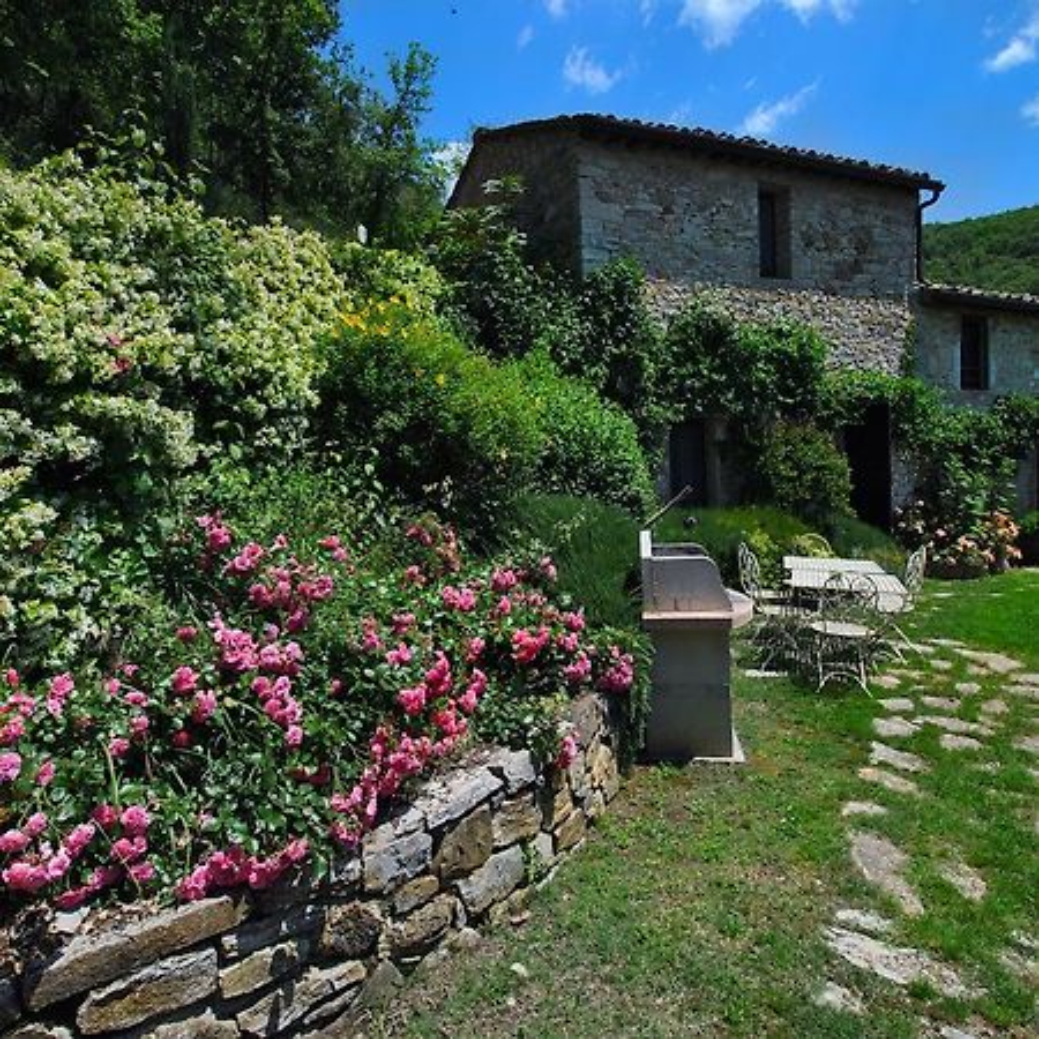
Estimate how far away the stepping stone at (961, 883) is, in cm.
356.6
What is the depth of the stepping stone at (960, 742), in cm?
521.9
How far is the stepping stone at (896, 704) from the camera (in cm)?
592.2
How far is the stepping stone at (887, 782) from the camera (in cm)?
456.6
